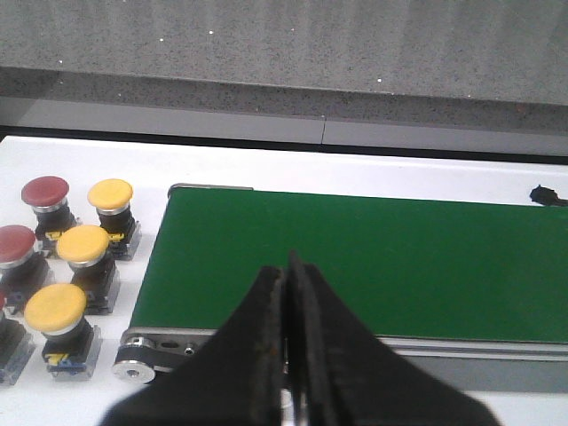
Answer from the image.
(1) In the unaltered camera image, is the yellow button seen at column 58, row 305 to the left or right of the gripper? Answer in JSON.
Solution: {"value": "left"}
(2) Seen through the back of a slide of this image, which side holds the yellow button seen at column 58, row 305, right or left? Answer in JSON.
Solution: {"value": "right"}
